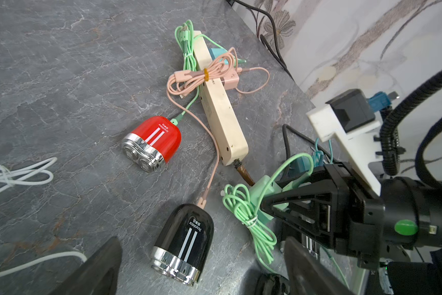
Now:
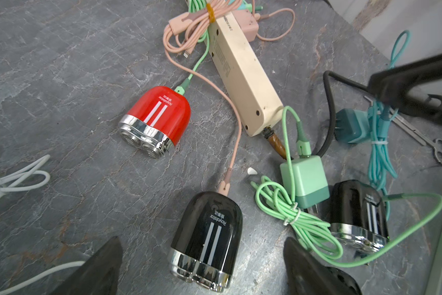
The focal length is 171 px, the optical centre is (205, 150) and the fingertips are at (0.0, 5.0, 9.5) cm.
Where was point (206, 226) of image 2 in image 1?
[186, 230]
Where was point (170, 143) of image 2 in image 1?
[163, 161]
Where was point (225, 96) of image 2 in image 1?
[208, 131]
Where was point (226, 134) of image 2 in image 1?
[206, 161]
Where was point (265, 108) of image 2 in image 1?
[233, 146]
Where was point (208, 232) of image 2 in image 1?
[186, 235]
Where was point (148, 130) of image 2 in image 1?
[146, 148]
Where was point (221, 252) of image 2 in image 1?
[196, 252]
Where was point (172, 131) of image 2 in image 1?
[165, 151]
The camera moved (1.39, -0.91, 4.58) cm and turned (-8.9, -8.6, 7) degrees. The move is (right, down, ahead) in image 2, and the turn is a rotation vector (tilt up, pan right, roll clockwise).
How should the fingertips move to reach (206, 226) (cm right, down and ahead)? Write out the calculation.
Match in image 1: (186, 230)
Lens distortion: small
Corrected for the turn = (186, 230) rotated by (8.9, 8.6, -7) degrees = (220, 200)
Disparity in y = 200 - 226 = -26 px
Pixels from centre = 200 - 150 = 50 px
Depth = (focal length * move down - pixels from centre * move ahead) / disparity = (171 * (-0.91) - 50 * 4.58) / (-26) = (-155.61 - 229) / (-26) = -384.61 / (-26) = 14.8 cm
Right of the camera ≈ 0.1 cm
Down from the camera ≈ 6.2 cm
From the fingertips = (right, down, depth) - fingertips = (0.1, 6.2, 14.8) - (0.0, 5.0, 9.5) = (0.1, 1.2, 5.3) cm
Between the fingers? no
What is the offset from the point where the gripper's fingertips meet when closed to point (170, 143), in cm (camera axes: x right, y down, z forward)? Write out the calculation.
Match in image 1: (163, 161)
Lens distortion: small
Corrected for the turn = (163, 161) rotated by (8.9, 8.6, -7) degrees = (189, 138)
Disparity in x = 189 - 170 = 19 px
Pixels from centre = 189 - 205 = -16 px
Depth = (focal length * move right - pixels from centre * move ahead) / disparity = (171 * 1.39 - (-16) * 4.58) / 19 = (237.69 - (-73.28)) / 19 = 310.97 / 19 = 16.4 cm
Right of the camera = (x - centre x) * depth / focal length = (170 - 205) * 16.4 / 171 = -3.4 cm
Down from the camera = (y - centre y) * depth / focal length = (143 - 150) * 16.4 / 171 = -0.7 cm
From the fingertips = (right, down, depth) - fingertips = (-3.4, -0.7, 16.4) - (0.0, 5.0, 9.5) = (-3.4, -5.7, 6.9) cm
Between the fingers? no
